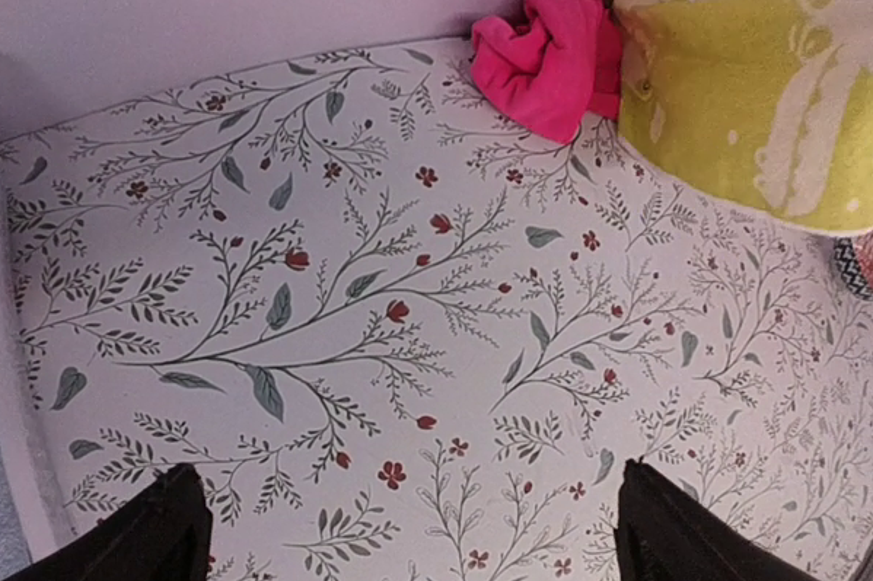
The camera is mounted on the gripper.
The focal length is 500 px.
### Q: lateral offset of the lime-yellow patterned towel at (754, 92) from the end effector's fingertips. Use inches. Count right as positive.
9.4

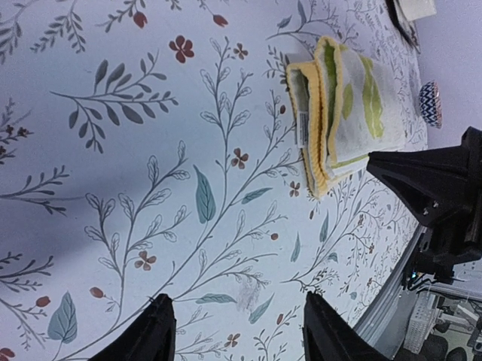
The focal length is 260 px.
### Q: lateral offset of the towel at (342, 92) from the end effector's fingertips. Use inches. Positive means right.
3.5

